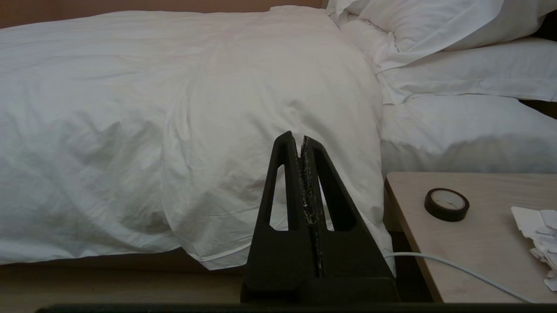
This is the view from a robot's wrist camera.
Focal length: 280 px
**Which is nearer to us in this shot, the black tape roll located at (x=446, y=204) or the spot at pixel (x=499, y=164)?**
The black tape roll located at (x=446, y=204)

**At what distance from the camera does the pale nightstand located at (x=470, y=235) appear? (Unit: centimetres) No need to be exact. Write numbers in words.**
Thirty-six centimetres

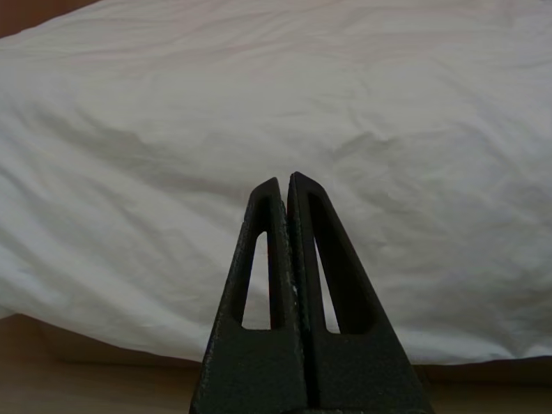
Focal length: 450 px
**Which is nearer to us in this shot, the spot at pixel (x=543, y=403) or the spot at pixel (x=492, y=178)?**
The spot at pixel (x=492, y=178)

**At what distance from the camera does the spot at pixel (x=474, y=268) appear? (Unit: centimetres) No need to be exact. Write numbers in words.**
Fifty-five centimetres

